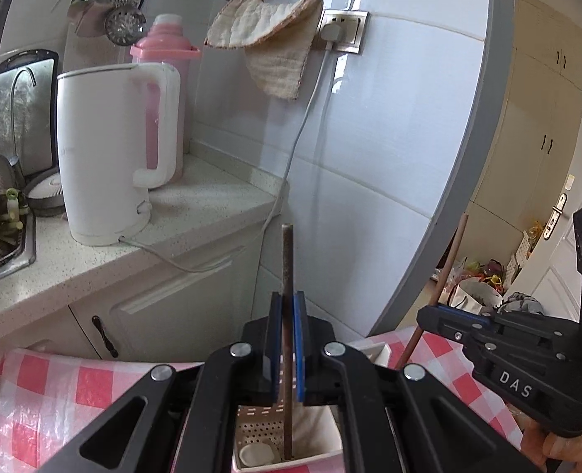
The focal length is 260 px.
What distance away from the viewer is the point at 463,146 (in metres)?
0.298

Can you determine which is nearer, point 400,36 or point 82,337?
point 400,36

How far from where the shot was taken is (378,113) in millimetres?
358

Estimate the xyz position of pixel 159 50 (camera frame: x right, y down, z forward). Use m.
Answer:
(-0.214, -0.307, 0.297)

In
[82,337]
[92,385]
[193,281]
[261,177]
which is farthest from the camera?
[261,177]

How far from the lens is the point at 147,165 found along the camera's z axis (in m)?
0.315

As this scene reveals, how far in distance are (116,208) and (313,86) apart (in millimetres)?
386

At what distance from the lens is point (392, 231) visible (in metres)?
0.411

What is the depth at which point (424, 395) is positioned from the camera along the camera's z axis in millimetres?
52

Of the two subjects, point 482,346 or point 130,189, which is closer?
point 482,346

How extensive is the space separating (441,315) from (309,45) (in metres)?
0.427

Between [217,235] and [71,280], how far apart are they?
0.855ft

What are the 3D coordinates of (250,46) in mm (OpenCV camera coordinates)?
(-68, -323, 345)

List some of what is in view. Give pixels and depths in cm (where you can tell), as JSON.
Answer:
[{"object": "counter", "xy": [206, 205], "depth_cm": 45.5}, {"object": "white kettle", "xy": [115, 151], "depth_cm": 25.8}, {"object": "pink-checked tablecloth", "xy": [61, 400]}, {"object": "pink thermos", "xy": [165, 47]}, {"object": "white perforated utensil basket", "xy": [318, 433]}, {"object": "brown chopstick", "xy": [288, 255]}]

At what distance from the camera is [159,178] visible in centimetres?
30.6

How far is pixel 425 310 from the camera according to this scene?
159 millimetres

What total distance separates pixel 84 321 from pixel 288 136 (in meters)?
0.509

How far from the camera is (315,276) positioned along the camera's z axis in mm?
555
